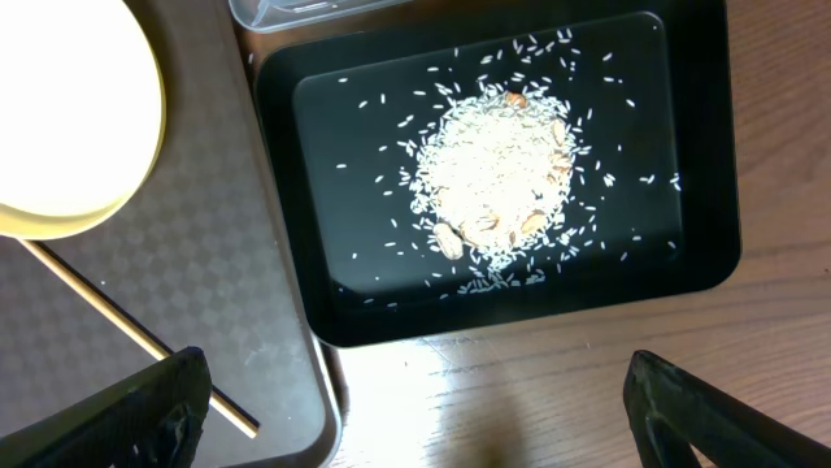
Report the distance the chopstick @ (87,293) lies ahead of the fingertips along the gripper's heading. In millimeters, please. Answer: Looks like 186 mm.
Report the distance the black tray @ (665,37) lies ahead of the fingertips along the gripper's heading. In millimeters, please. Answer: Looks like 226 mm.
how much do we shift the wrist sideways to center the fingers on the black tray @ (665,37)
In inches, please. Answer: Looks like 6.4 in right.
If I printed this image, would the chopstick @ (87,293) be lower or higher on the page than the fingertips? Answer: In the image, the chopstick @ (87,293) appears higher than the fingertips.
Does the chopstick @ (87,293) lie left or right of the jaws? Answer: That's left.
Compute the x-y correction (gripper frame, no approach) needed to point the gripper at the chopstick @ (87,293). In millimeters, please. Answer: Shift 239 mm left and 97 mm down.
